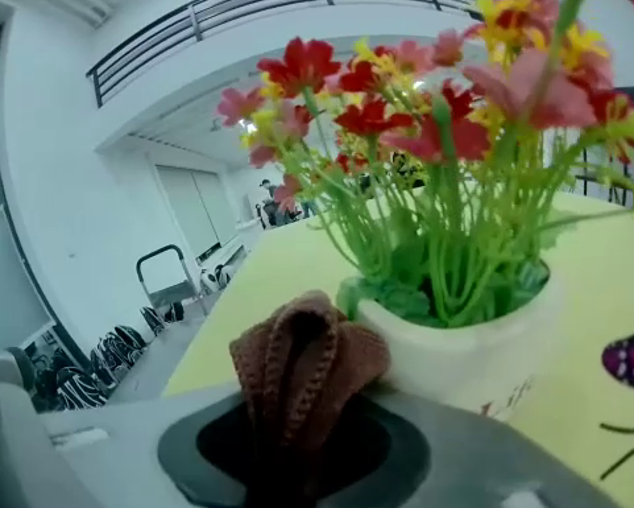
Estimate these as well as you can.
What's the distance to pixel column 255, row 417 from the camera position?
Roughly 2.7 in

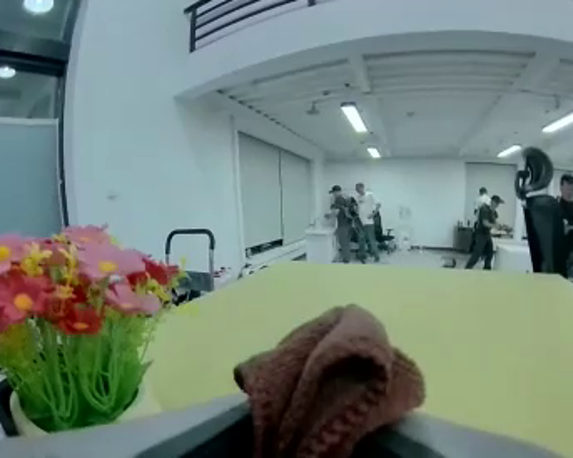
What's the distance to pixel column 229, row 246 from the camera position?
Roughly 146.9 in

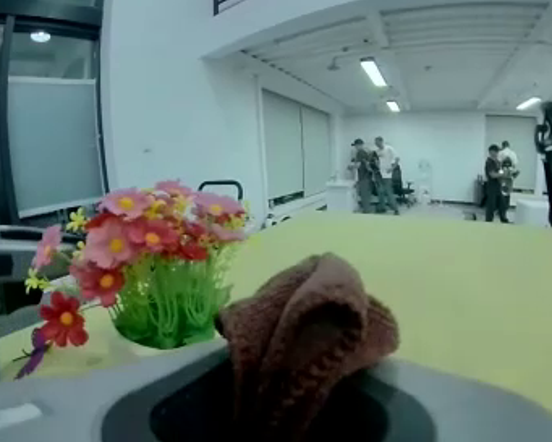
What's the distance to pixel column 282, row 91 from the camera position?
Roughly 165.5 in

